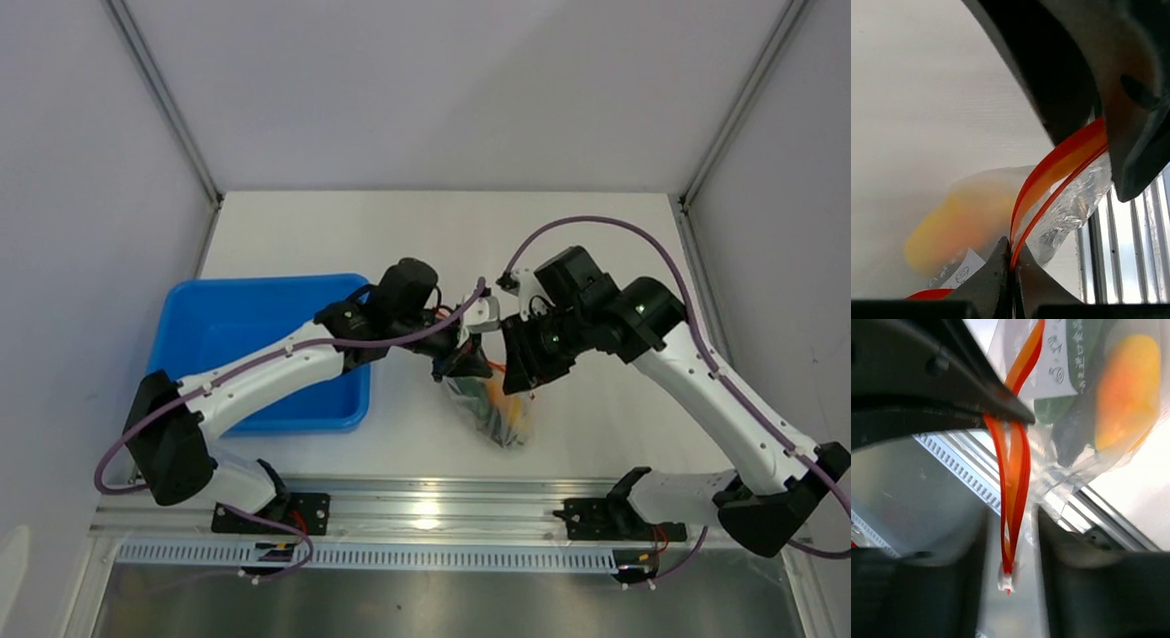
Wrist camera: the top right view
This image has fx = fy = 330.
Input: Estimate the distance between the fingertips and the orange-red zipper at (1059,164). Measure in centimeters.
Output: 4
